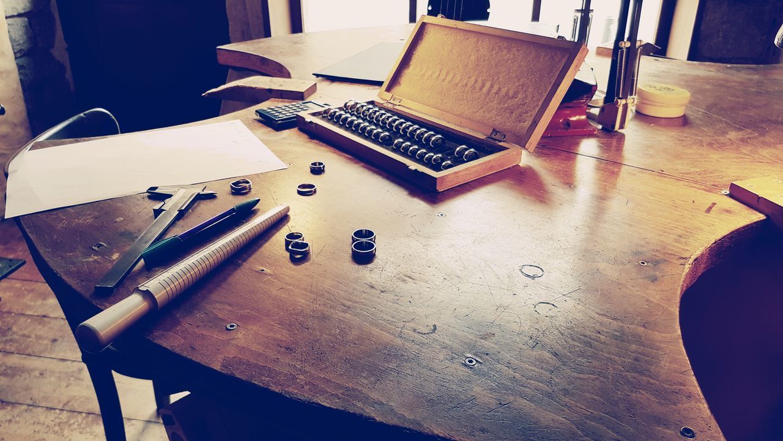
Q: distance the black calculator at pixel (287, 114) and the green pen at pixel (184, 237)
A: Around 36cm
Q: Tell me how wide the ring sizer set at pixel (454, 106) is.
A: Around 21cm
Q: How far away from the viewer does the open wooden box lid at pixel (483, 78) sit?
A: Around 90cm
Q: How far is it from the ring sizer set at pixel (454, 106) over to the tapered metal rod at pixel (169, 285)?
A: Around 45cm
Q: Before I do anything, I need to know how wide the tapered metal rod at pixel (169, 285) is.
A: Around 2cm
